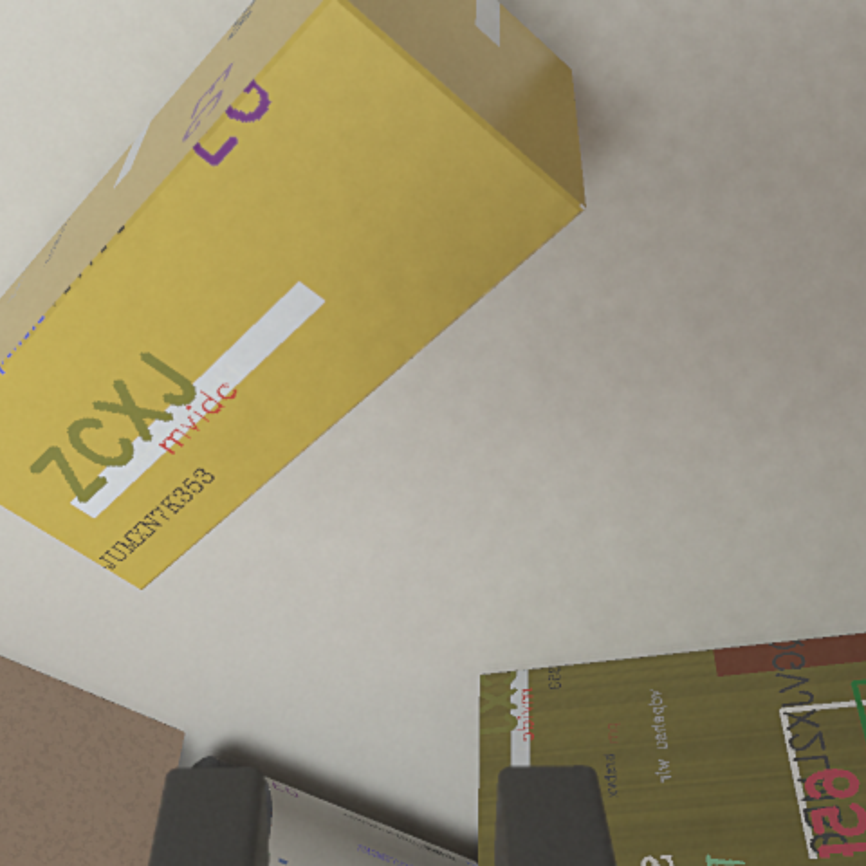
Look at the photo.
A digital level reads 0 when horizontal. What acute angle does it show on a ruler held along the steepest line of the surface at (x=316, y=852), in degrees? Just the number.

90

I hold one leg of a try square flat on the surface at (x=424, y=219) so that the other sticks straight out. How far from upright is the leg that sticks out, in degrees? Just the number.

0

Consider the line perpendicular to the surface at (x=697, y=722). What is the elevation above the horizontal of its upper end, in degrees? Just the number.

0

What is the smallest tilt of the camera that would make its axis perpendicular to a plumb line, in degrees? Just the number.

50

